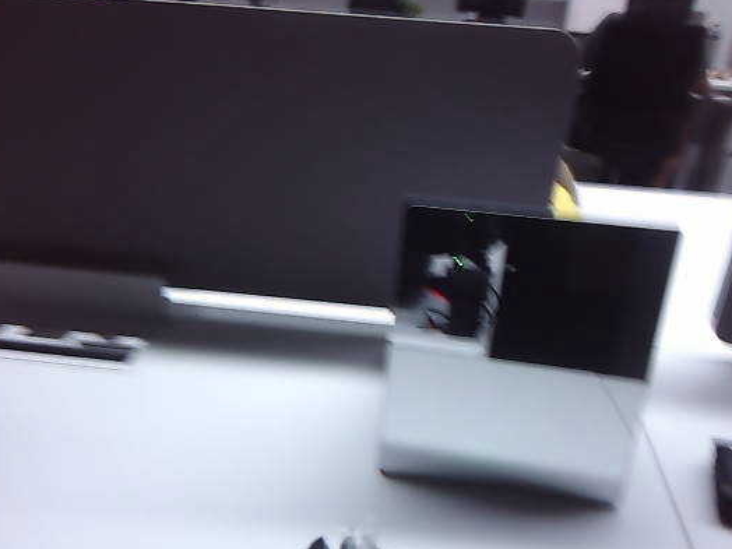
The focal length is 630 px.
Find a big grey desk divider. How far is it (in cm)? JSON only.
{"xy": [187, 143], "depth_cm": 69.1}
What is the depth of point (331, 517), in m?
0.487
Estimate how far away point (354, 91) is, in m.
0.652
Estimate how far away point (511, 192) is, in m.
0.683
